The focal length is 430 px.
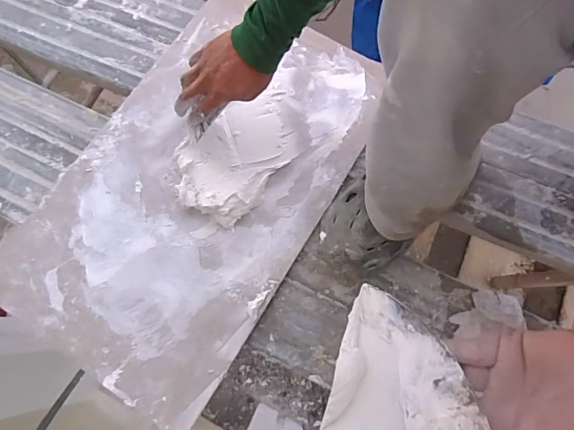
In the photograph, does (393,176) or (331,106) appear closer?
(393,176)

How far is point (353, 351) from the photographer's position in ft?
1.06

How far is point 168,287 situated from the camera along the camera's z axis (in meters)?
0.60

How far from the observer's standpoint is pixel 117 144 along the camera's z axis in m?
0.64

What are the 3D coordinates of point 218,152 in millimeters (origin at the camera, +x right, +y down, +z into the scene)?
(-101, -93, 630)

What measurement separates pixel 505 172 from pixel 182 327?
1.691 ft

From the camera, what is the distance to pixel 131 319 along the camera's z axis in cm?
58.6

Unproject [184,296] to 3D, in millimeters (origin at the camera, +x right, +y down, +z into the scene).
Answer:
(-138, 107, 595)

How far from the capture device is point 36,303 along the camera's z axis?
1.936ft

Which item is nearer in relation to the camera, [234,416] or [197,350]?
[197,350]

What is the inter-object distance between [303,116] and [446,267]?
238.3cm

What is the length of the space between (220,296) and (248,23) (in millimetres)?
353

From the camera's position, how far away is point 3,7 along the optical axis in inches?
27.72

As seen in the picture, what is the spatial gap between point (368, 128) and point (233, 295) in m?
0.32

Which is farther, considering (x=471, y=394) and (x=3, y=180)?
(x=3, y=180)

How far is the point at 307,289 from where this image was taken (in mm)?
616

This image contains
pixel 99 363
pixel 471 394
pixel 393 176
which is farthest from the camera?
pixel 99 363

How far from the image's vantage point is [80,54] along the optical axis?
691 millimetres

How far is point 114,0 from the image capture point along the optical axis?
71.2 centimetres

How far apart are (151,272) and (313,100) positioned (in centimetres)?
34.7

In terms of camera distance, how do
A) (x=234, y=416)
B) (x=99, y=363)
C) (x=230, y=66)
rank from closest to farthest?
(x=230, y=66) < (x=99, y=363) < (x=234, y=416)

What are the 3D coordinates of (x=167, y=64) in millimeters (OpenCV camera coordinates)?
(-192, -244, 670)

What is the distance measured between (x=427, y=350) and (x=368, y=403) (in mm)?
55
